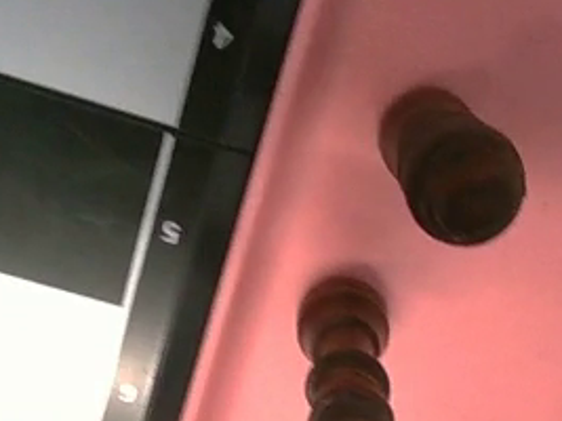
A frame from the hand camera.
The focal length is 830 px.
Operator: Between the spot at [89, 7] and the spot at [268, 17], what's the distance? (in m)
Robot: 0.028 m
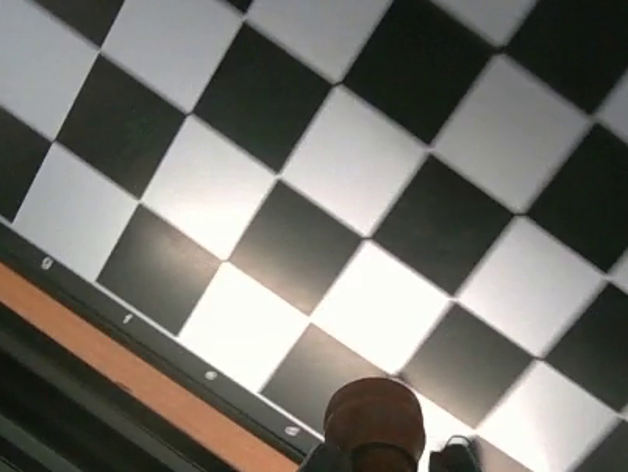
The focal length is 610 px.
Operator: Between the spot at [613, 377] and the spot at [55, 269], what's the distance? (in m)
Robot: 0.178 m
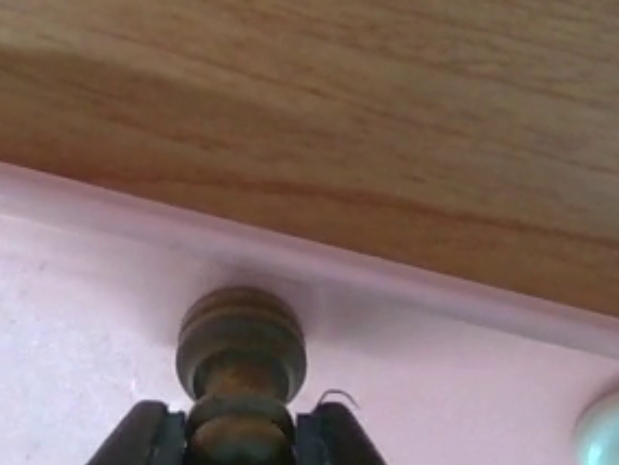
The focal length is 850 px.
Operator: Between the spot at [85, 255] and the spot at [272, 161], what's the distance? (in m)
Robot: 0.025 m
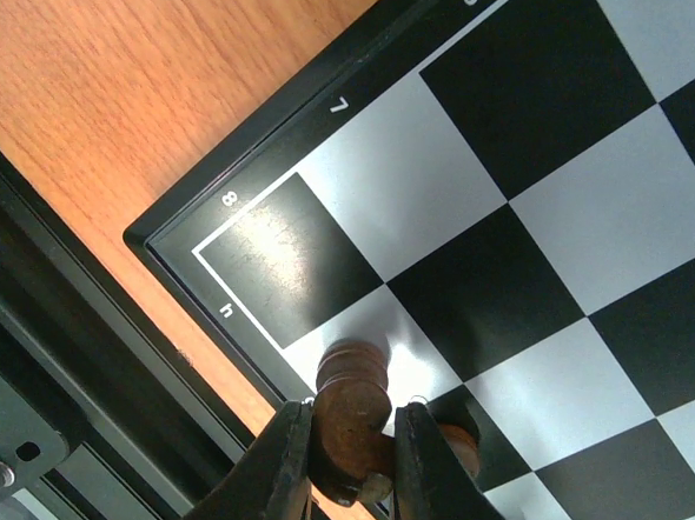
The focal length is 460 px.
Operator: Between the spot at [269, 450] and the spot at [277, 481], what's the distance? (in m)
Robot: 0.006 m
